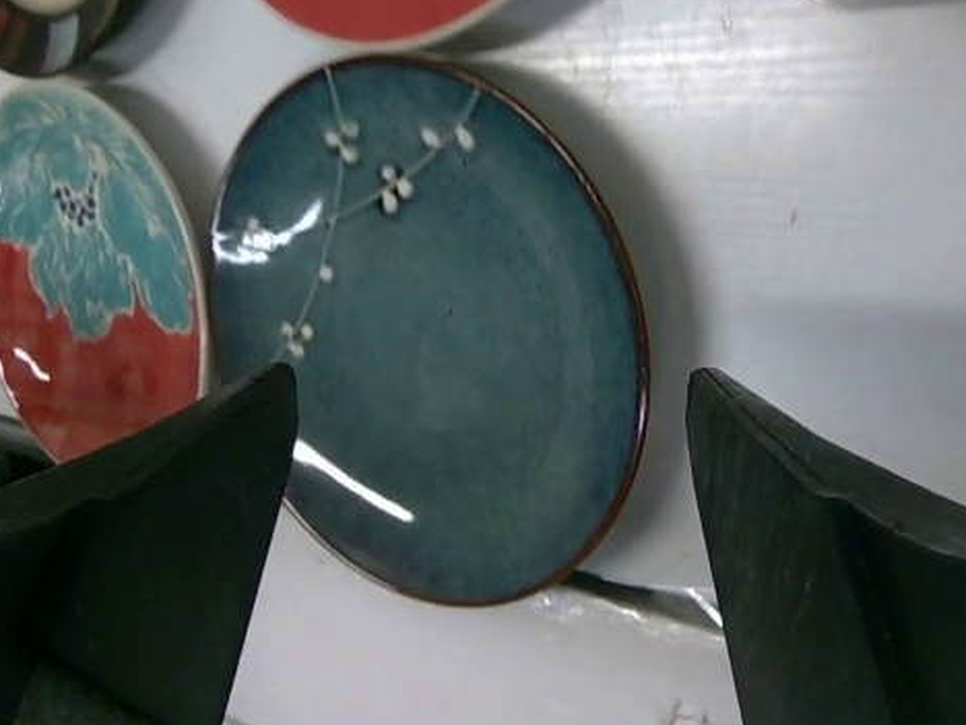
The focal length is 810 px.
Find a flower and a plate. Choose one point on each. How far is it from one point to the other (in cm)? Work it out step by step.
Flower: at (399, 186), depth ≈ 31.1 cm
Plate: at (415, 248), depth ≈ 31.4 cm
Difference across the image ≈ 2.4 cm
Depth difference = 31.4 - 31.1 = 0.3 cm
Distance = √(difference across the image² + depth difference²) = √(2.4² + 0.3²) = 2.4 cm
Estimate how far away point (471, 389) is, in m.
0.313
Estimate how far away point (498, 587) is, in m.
0.304
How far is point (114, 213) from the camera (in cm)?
41.1
